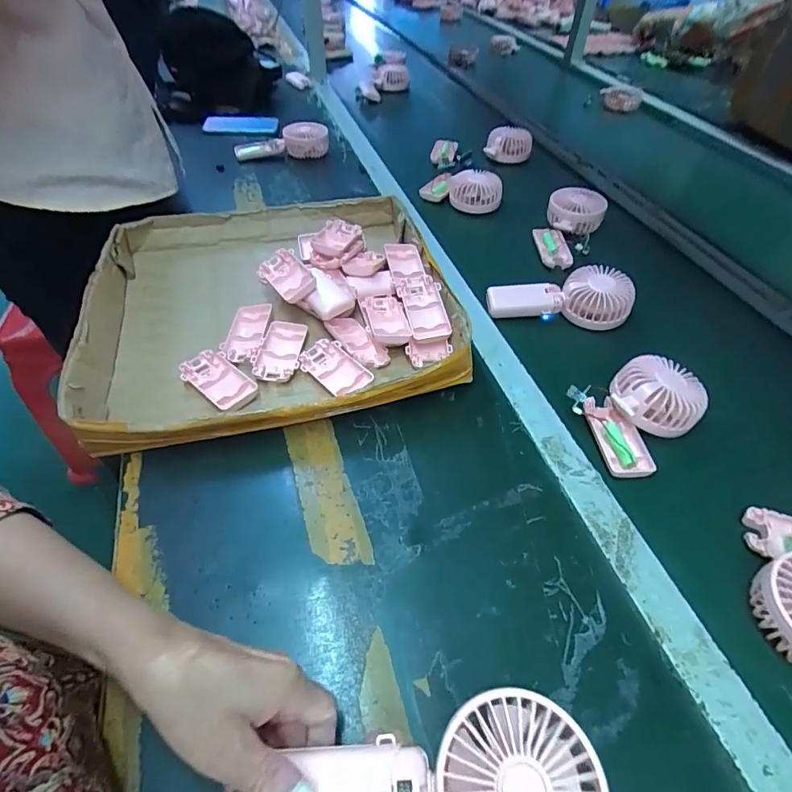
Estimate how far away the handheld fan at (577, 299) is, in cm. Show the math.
Edges: (488, 288), (633, 306)
Actual span ≈ 18.8 cm
Span in the image = √((633 - 488)² + (306 - 288)²) = 146 px
Focal length ≈ 450 px
Distance = focal length · actual span / span in the image = 450 · 18.8 / 146 = 57.9 cm
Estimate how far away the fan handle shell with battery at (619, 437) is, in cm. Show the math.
Edges: (592, 396), (633, 478)
Actual span ≈ 9.3 cm
Span in the image = √((633 - 592)² + (478 - 396)²) = 92 px
Distance = focal length · actual span / span in the image = 450 · 9.3 / 92 = 45.5 cm
